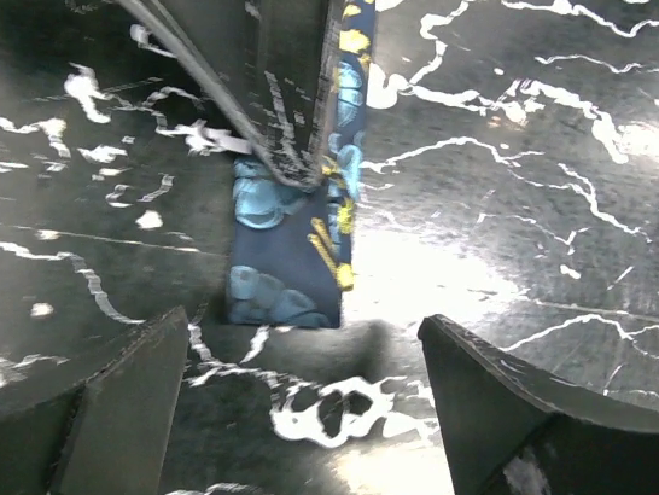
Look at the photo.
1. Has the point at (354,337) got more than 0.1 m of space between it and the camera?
Yes
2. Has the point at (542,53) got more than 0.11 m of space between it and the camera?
Yes
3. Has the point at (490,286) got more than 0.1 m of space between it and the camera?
Yes
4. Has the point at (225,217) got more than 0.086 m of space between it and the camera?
Yes
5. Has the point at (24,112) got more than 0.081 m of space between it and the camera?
Yes
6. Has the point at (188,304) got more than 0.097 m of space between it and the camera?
Yes
